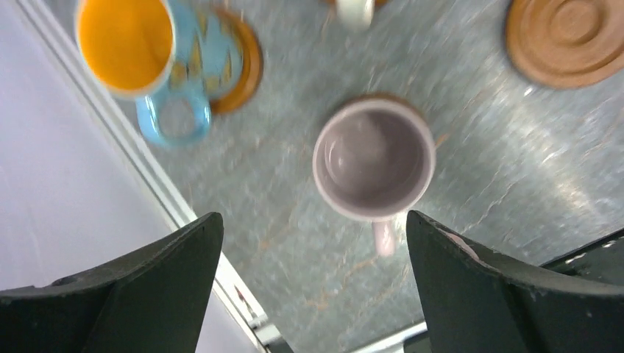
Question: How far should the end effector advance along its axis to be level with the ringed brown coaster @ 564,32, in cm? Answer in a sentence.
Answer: The axial distance from the jaws to the ringed brown coaster @ 564,32 is 18.8 cm.

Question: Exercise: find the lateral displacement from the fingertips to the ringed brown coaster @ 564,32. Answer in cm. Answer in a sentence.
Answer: Lining my fingers up with the ringed brown coaster @ 564,32 takes a sideways move of 21.7 cm right.

